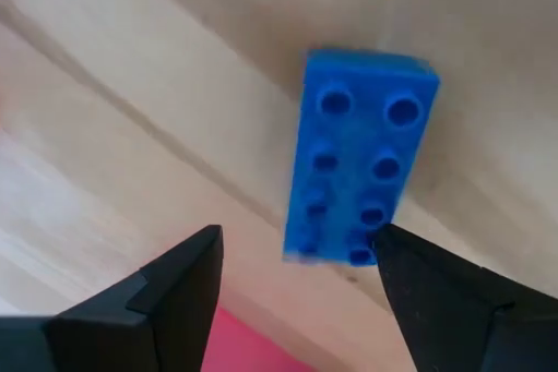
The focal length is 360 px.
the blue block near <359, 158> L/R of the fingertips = Right.
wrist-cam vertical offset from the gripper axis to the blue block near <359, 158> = 27 mm up.
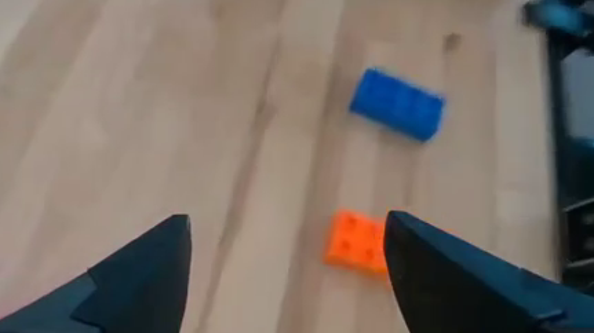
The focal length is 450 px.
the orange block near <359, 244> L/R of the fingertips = Right.
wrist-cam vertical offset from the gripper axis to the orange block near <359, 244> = 89 mm down.
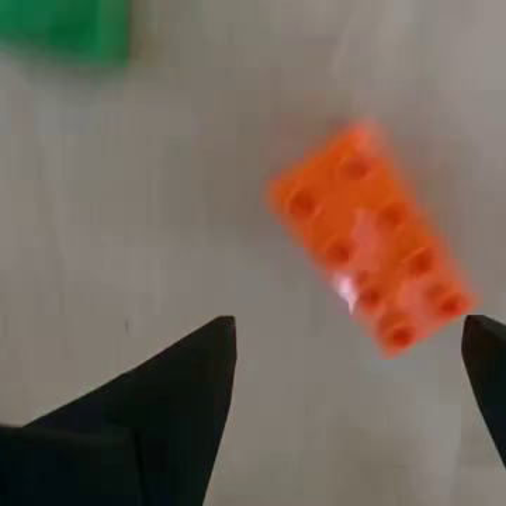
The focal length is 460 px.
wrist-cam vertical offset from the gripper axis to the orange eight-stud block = 18 mm up.
